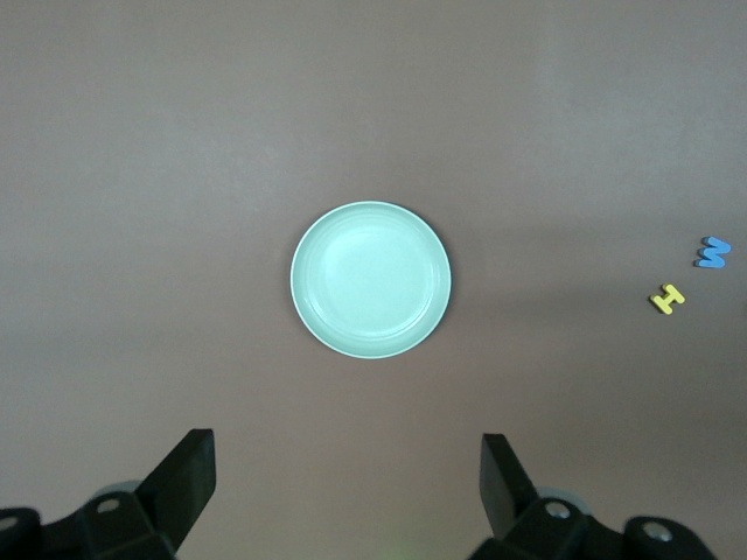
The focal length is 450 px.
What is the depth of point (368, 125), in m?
0.553
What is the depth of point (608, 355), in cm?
60.3
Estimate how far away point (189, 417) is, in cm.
63.2
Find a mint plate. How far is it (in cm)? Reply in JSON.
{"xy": [370, 281], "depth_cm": 58.6}
